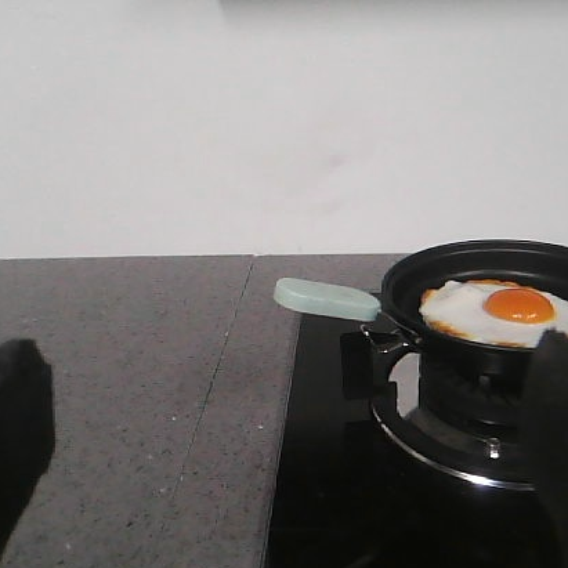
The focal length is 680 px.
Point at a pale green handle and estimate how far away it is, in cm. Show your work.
Position in the image: (301, 296)
Edges: (274, 291), (379, 307)
Span in pixels = sqrt((379 - 274)^2 + (307 - 291)^2) = 106 px
Physical span ≈ 6.4 cm
Depth = focal length * physical span / span in pixels = 680 * 6.4 / 106 = 41.1 cm
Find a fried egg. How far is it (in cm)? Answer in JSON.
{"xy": [492, 311], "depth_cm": 44.2}
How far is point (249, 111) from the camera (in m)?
0.680
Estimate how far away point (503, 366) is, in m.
0.370
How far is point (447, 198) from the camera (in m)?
0.706
